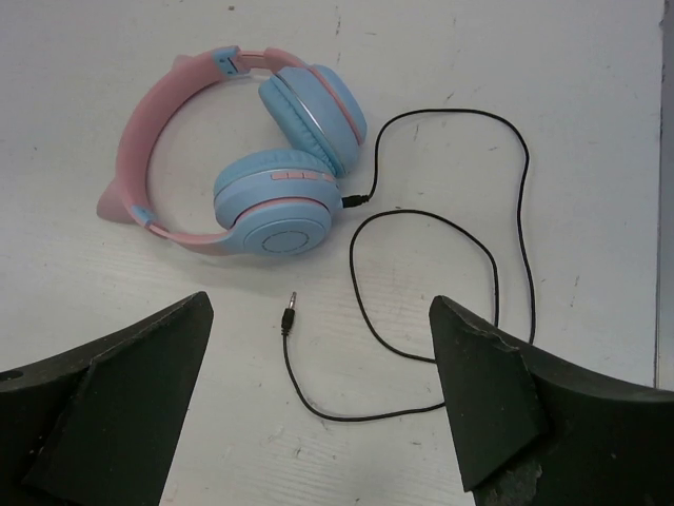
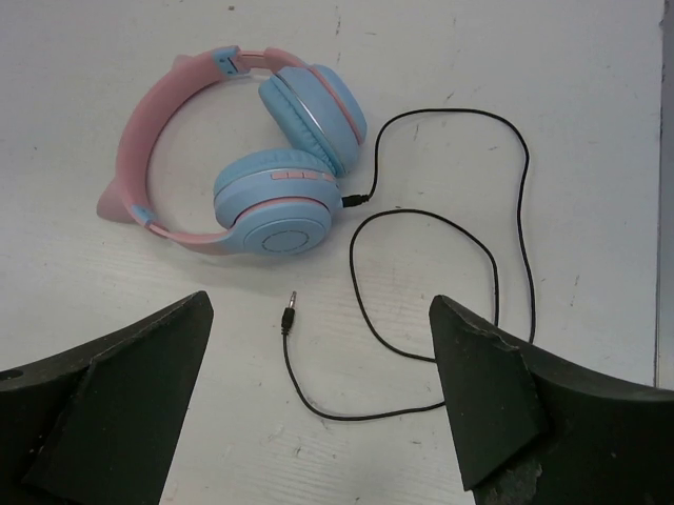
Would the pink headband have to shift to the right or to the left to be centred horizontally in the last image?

Right

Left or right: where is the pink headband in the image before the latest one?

Left

